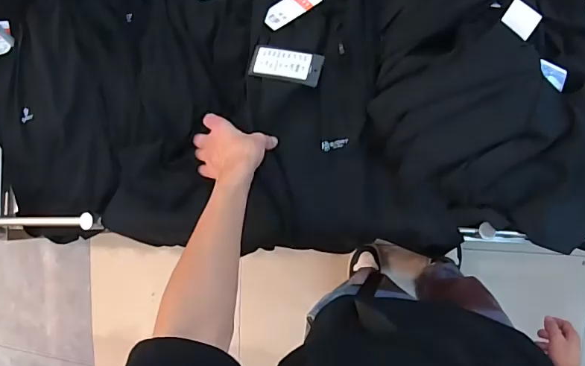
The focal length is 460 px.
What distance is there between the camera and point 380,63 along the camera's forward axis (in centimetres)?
63.3

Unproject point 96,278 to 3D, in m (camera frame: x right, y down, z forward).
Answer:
(-0.703, 0.325, 1.515)

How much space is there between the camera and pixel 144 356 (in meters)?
0.343

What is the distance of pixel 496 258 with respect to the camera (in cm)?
128.5

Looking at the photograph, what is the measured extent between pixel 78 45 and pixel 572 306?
1511mm

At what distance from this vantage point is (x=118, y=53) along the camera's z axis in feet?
2.409

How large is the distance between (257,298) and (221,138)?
0.928m

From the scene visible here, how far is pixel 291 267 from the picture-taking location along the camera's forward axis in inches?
55.21

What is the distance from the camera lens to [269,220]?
619 millimetres

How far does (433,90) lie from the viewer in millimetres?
565

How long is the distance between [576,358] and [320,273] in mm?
914

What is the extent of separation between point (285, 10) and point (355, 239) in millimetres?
357

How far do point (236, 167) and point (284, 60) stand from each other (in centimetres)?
21.1

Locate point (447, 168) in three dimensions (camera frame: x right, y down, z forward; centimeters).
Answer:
(19.3, -2.1, 55.4)

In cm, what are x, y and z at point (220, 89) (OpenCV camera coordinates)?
(-11.4, -15.3, 72.7)

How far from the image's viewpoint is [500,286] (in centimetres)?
131.4

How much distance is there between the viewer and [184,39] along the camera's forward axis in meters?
0.722
